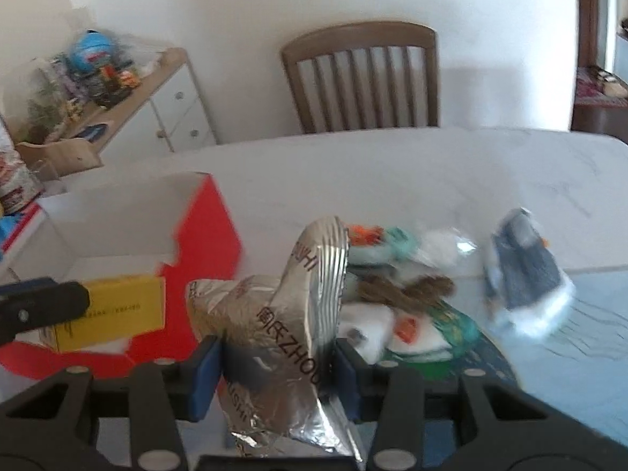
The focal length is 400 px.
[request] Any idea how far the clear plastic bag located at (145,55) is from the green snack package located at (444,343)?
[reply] 116.7cm
